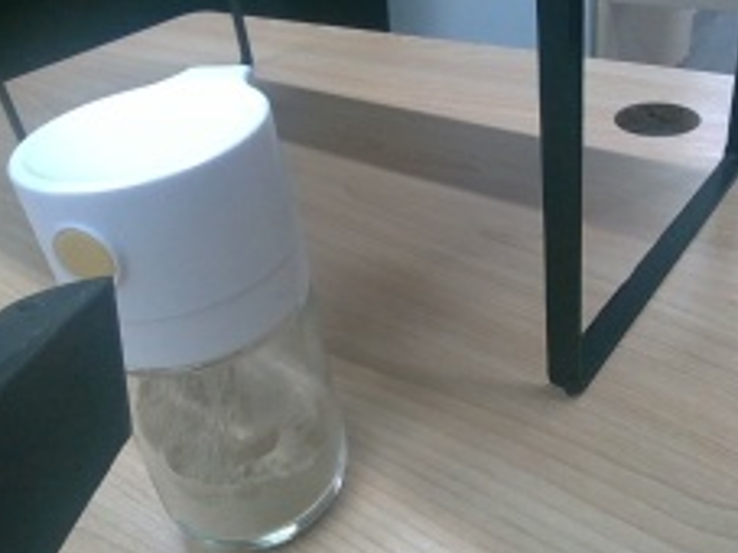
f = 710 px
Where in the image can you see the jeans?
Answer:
Not in the image
